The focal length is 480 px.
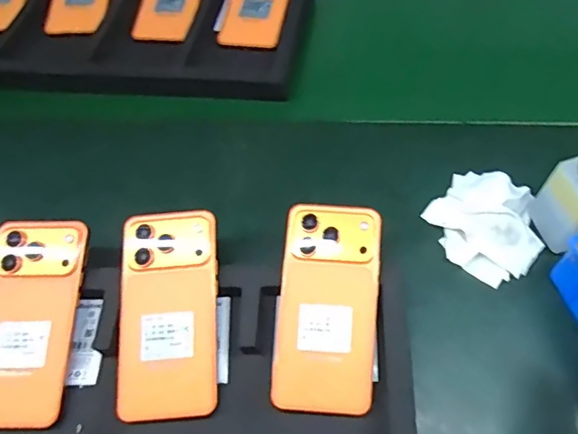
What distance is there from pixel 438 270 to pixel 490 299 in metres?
0.051

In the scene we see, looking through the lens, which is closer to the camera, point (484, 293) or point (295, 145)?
point (484, 293)

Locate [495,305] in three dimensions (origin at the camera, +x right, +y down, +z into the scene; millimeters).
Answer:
(179, 77, 400)

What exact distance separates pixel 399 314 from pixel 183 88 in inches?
14.55

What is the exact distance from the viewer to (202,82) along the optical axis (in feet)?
1.909

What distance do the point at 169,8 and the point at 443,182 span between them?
41.7 cm

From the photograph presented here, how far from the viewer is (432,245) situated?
0.428 meters

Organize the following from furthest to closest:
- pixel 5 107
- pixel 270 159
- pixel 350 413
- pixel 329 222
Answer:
pixel 5 107 → pixel 270 159 → pixel 329 222 → pixel 350 413

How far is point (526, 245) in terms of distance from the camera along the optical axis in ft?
1.354

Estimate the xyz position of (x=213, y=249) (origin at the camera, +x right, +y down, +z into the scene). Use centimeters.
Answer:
(-6.2, 2.8, 40.9)

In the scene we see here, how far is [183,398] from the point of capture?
0.377 m

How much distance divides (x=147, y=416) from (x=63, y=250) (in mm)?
155

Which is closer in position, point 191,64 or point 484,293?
point 484,293

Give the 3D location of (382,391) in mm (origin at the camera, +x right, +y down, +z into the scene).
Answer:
(71, 132, 357)

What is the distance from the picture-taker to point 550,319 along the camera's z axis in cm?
39.4

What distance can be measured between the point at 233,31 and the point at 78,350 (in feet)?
1.314

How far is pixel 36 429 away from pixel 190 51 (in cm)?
41.8

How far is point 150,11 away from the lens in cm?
63.4

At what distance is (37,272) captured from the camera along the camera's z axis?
1.385 ft

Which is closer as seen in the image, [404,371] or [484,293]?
[404,371]

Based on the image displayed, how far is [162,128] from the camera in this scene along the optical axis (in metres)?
0.563

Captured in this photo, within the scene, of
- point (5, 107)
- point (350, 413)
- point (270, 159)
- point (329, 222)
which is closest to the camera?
point (350, 413)

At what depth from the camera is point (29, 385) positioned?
39.5 centimetres
